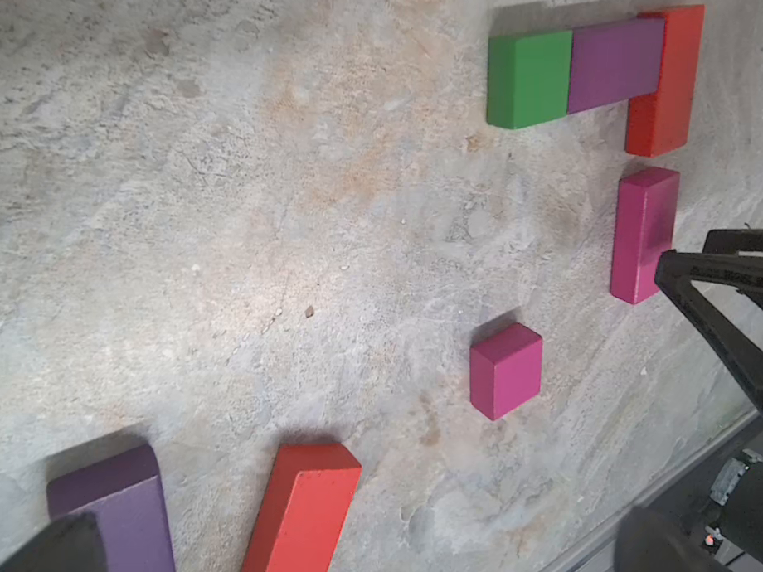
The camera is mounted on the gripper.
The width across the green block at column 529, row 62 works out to 3 cm.
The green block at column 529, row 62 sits 20 cm from the camera.
